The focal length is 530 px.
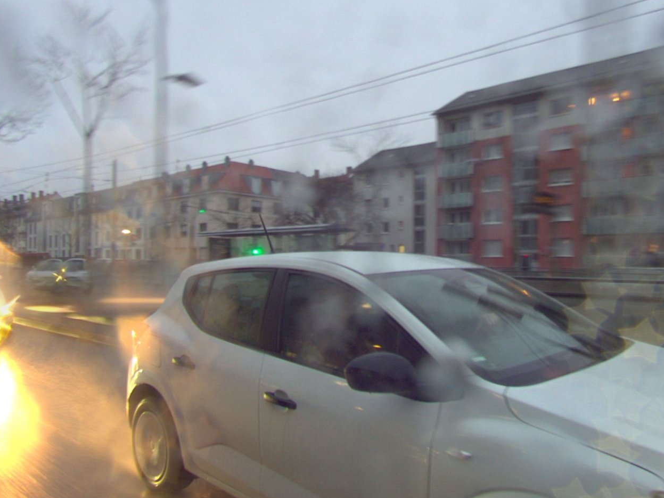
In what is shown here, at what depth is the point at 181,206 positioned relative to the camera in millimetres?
72083

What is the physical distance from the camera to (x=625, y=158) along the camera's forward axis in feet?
121

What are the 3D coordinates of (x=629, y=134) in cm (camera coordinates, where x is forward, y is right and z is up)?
(3602, 2086, 780)

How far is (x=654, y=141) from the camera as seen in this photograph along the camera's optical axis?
113 feet

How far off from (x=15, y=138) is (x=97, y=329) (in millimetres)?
16181

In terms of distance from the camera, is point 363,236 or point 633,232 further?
point 363,236

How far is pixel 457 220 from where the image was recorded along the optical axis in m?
46.5

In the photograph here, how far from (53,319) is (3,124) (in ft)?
44.1

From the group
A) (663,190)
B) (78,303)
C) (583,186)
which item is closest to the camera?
(78,303)

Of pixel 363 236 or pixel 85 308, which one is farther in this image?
pixel 363 236

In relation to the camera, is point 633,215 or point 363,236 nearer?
point 633,215

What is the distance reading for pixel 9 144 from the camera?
22.1m

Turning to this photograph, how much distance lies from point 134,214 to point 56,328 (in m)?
74.5

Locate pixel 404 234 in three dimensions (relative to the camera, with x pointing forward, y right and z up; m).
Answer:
(56.06, 7.81, 1.48)

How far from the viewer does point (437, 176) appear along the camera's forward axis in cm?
4683

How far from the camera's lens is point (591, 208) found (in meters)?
38.3

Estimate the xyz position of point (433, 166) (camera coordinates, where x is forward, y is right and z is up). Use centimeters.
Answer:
(5365, 1046, 819)

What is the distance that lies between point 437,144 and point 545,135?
32.4 ft

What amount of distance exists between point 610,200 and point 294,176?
50553 millimetres

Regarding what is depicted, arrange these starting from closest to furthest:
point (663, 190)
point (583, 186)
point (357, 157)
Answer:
point (357, 157)
point (663, 190)
point (583, 186)

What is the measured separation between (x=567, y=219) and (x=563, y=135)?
623 cm

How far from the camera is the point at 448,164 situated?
47248mm

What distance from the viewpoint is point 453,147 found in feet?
151
